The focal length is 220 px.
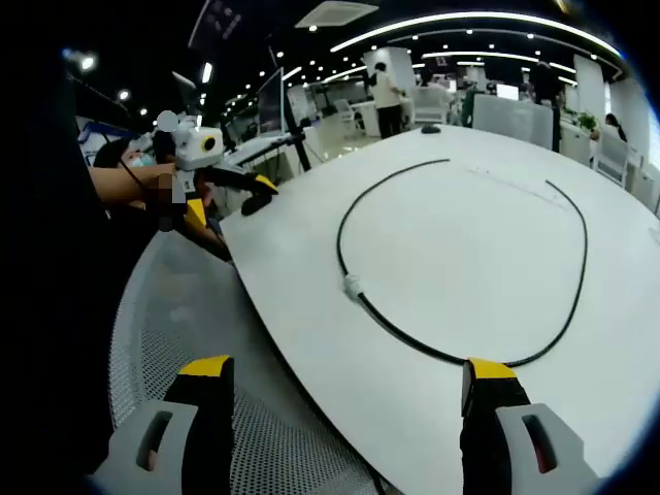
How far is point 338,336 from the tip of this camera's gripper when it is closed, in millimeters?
123

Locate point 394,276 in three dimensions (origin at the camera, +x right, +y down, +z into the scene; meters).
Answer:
(0.074, 0.027, 0.288)

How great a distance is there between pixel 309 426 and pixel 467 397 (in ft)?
0.594

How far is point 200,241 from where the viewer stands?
72.7 cm

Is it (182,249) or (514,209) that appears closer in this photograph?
(182,249)

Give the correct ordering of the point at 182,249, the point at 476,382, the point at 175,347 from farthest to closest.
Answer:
the point at 182,249 > the point at 175,347 > the point at 476,382

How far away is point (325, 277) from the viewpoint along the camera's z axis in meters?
0.316

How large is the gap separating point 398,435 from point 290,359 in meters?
0.150

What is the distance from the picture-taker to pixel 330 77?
4.347 meters

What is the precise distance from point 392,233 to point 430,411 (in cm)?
27.1

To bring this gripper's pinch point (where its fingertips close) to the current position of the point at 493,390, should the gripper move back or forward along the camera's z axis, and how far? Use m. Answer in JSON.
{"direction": "back", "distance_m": 0.064}

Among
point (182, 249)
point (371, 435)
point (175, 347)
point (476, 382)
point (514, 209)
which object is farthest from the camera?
point (514, 209)

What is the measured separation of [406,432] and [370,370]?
7.9 centimetres

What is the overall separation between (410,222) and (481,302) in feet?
0.615

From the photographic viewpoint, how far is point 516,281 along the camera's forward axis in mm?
228

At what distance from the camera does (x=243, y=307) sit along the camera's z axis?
32.1 centimetres

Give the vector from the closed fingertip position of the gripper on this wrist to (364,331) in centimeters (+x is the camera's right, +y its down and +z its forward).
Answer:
(2.5, 2.5, 11.6)

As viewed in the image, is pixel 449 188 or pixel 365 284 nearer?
pixel 365 284

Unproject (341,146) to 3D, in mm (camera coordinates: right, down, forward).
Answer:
(36, -1864, 3384)

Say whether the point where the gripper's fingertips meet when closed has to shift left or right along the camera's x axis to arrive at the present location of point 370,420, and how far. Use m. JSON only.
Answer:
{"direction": "right", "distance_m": 0.026}

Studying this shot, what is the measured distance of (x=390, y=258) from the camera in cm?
31.5

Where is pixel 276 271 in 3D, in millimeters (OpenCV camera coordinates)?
(-103, 25, 349)

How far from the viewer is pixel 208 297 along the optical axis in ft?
0.926

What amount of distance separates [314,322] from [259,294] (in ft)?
0.361

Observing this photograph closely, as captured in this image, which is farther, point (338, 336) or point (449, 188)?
point (449, 188)

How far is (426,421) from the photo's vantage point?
152 millimetres

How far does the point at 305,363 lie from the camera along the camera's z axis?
0.227 metres
